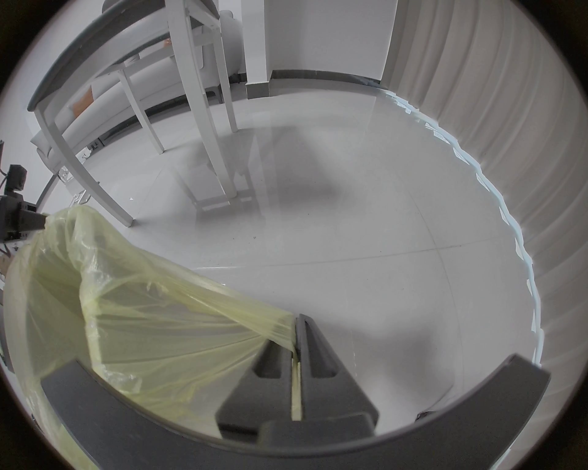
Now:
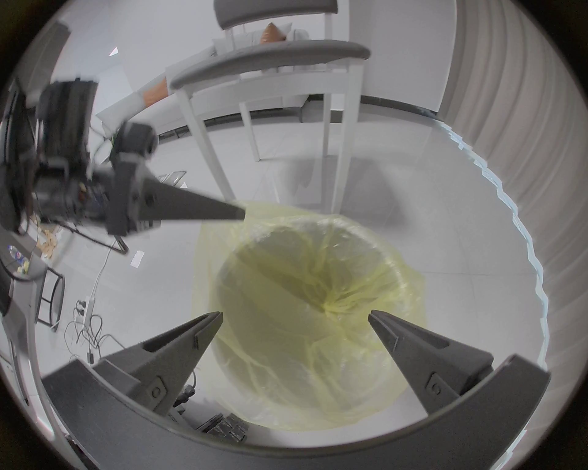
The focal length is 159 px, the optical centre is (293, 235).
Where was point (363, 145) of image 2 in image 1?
[287, 114]
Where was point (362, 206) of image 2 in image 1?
[271, 180]
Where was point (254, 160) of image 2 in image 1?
[158, 153]
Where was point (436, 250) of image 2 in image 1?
[382, 224]
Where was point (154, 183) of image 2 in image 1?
moved
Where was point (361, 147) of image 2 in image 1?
[284, 116]
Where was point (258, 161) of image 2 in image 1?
[161, 153]
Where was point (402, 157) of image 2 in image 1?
[334, 120]
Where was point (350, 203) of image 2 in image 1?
[254, 179]
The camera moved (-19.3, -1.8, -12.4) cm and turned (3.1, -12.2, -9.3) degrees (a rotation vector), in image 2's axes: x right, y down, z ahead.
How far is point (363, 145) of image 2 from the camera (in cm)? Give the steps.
Same point in image 1: (287, 114)
Lens distortion: too large to triangulate
Estimated depth ≈ 76.4 cm
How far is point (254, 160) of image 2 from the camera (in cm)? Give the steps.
Same point in image 1: (158, 153)
Lens distortion: too large to triangulate
Estimated depth ≈ 75.7 cm
